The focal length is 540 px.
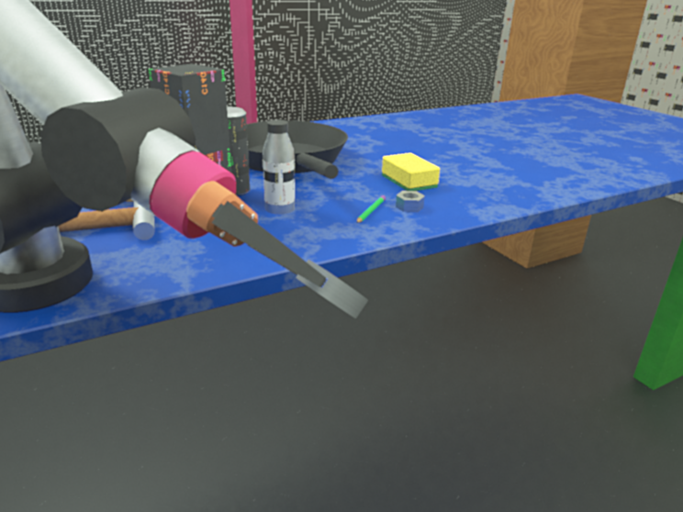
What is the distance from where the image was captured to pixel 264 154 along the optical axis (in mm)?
784

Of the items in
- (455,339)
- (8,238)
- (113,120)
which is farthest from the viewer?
(455,339)

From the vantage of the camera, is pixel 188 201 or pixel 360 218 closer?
pixel 188 201

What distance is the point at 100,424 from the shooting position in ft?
4.963

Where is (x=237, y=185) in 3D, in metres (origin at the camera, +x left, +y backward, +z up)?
(0.167, -0.866, 0.113)

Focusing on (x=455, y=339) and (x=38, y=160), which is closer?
(x=38, y=160)

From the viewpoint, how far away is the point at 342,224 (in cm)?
79.2

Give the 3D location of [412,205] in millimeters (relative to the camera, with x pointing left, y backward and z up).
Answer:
(-110, -834, 77)

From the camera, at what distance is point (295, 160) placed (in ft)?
3.142

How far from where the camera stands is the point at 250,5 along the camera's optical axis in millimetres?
2618

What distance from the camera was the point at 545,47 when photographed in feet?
6.806

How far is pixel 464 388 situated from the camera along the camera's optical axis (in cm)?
168.7

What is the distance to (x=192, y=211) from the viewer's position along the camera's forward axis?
1.474 feet

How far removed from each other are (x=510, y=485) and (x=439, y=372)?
17.76 inches

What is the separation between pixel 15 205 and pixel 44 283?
0.287ft

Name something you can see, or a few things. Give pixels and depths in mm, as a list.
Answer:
- bottle (278, 169): 785 mm
- nut (409, 201): 830 mm
- sponge (410, 172): 901 mm

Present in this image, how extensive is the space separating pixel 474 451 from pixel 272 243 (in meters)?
1.237

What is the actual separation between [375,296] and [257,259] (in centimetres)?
149.3
